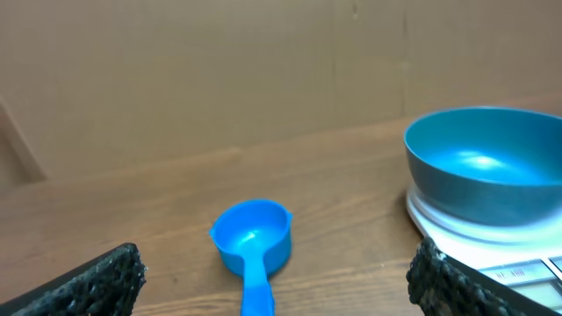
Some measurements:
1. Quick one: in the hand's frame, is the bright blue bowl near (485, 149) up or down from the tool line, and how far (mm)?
down by 74 mm
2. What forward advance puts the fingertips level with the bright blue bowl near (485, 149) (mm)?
256 mm
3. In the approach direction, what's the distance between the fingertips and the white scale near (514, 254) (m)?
0.124 m
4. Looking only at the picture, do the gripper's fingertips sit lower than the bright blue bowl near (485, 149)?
yes
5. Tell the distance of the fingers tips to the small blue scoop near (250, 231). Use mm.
275 mm
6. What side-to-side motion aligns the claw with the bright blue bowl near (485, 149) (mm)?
right by 256 mm
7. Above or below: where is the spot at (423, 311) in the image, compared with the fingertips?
below
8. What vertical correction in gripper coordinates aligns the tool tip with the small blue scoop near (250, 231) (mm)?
down by 169 mm
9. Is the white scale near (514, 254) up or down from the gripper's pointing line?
down
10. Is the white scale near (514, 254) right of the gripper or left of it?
right
